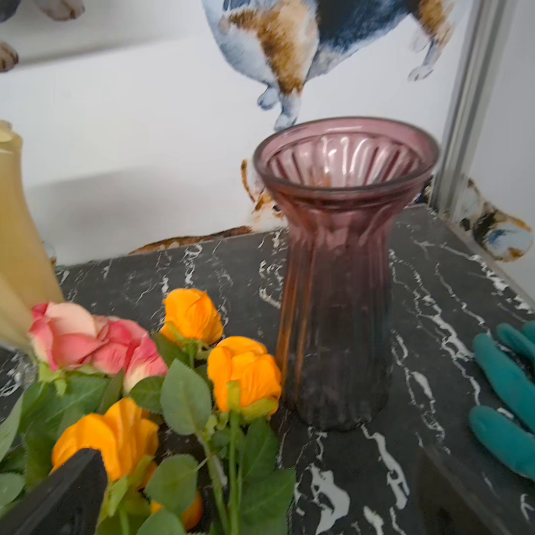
> A sideways reach starts at the orange rose at (243,364) and ends at the purple vase at (341,169). Which image direction is that, left or right?
right
> Should a gripper that must stay clear of the purple vase at (341,169) avoid moving left from the orange rose at (243,364), as seen by the camera?
no
